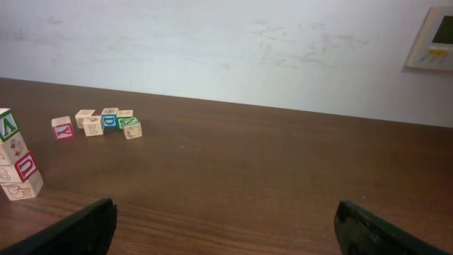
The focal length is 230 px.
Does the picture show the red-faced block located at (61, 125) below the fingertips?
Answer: No
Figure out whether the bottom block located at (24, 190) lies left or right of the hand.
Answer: Left
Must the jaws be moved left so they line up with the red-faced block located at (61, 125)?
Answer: Yes
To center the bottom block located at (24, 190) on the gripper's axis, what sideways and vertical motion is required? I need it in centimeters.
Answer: Left: 26.5 cm; down: 13.1 cm
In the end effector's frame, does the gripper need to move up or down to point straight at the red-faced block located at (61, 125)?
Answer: Down
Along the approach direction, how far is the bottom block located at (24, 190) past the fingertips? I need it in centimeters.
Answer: Around 16.4 cm
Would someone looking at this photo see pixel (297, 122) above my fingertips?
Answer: Yes
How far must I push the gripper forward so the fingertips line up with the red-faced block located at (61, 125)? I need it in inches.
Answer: Around 12.2 in
